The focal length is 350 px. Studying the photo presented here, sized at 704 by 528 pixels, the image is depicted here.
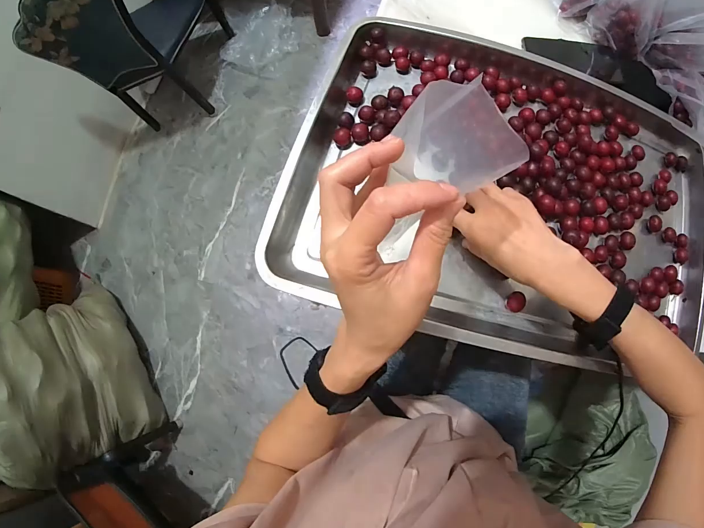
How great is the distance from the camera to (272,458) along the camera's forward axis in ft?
1.02

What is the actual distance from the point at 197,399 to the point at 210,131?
116.6 cm

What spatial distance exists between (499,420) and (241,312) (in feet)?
3.51

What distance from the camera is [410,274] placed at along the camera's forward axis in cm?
20.3

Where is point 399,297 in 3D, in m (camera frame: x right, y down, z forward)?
(0.028, 0.019, 0.205)

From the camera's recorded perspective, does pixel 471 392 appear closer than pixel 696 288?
No

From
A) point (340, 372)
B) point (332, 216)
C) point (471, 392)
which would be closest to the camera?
point (332, 216)

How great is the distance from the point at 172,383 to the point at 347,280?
141.8 centimetres

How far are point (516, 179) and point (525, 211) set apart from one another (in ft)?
0.34

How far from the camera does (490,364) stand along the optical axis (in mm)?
498

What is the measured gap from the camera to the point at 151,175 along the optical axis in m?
1.43

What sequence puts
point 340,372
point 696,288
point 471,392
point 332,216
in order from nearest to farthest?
point 332,216 < point 340,372 < point 696,288 < point 471,392

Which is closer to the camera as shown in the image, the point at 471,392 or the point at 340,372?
the point at 340,372

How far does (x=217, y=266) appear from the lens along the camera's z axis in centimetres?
135.7

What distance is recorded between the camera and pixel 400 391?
53.6cm

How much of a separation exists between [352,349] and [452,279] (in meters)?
0.20

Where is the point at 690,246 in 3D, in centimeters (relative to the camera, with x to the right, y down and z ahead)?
(47.8, -1.7, 33.0)

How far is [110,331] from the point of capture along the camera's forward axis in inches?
41.59

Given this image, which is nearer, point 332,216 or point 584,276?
point 332,216

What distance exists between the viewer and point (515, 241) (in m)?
0.29

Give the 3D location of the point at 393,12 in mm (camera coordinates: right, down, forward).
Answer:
(51, -376, 431)

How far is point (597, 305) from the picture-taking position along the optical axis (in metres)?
0.25

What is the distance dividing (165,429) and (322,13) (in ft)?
6.65
